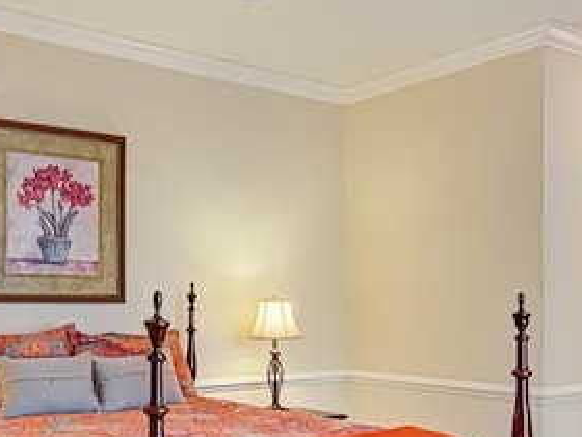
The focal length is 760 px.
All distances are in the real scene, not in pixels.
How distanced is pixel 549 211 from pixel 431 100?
107 cm

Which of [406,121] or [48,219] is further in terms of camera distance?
[406,121]

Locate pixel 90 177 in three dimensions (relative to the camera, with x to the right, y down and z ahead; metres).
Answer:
(-1.10, -0.22, 4.09)

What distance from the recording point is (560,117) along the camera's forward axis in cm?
436

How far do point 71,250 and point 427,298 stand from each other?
2.18 meters

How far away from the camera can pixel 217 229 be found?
4.67m

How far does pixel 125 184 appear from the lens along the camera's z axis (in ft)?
13.9

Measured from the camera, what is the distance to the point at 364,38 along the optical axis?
4406 millimetres

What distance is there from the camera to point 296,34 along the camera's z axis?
4321 millimetres

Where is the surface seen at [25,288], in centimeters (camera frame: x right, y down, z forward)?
(-137, 36, 378)

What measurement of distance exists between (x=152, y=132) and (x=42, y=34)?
2.65ft

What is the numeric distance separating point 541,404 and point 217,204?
7.07 ft

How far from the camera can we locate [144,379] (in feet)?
11.8

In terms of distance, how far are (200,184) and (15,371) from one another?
1.78 meters

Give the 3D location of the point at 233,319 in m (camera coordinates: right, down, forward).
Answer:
(-0.36, 0.63, 4.70)

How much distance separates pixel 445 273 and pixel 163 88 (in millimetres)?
2008

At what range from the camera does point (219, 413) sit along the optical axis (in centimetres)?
343

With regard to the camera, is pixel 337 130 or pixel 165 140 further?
pixel 337 130

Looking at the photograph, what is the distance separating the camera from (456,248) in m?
4.63

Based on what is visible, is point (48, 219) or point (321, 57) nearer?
point (48, 219)

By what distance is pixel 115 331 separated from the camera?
4.09 m
